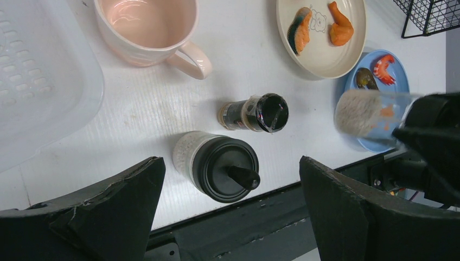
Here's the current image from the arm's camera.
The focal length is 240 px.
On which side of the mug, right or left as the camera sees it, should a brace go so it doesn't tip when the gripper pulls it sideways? right
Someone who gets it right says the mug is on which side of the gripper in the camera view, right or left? left
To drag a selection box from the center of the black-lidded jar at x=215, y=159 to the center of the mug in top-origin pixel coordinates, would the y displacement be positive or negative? negative
